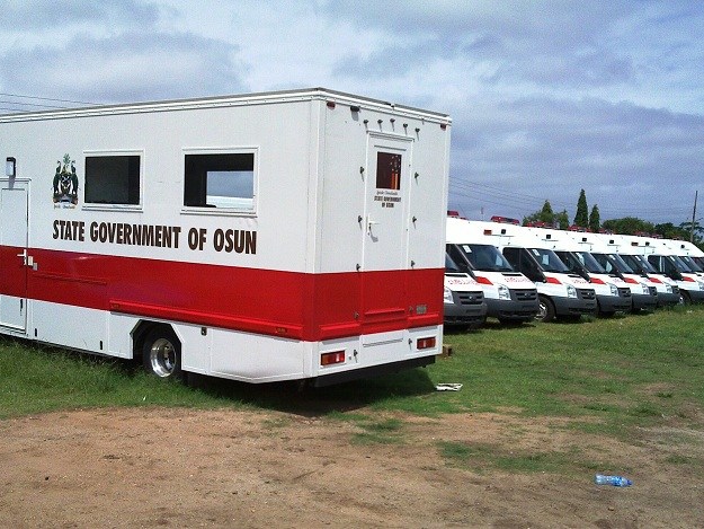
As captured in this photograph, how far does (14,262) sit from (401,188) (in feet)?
19.8

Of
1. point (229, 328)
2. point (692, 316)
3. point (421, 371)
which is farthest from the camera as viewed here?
point (692, 316)

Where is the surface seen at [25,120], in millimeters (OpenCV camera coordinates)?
(-4666, -2060, 12298)

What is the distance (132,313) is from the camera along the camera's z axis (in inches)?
427

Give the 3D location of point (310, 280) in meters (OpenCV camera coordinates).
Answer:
(-0.44, 0.17, 9.15)

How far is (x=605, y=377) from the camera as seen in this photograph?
13.4 metres

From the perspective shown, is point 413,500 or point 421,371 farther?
point 421,371

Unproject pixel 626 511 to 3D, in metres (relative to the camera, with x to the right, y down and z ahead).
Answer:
(2.15, 1.93, 6.83)

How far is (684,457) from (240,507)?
4611 mm

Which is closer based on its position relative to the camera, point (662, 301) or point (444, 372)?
point (444, 372)

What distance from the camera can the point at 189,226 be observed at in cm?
1018

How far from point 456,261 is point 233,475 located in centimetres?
1300

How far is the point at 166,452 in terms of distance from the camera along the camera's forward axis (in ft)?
25.9

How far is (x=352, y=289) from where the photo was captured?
9721 mm

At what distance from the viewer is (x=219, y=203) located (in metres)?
10.0

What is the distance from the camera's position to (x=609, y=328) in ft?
70.3

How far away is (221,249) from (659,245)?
24.9 m

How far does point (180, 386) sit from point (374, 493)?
4.22 metres

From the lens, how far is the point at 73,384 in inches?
420

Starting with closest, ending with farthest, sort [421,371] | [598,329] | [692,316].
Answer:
1. [421,371]
2. [598,329]
3. [692,316]

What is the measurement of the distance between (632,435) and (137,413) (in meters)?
5.37

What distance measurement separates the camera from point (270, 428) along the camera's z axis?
911 cm

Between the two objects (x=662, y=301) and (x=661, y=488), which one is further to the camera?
(x=662, y=301)
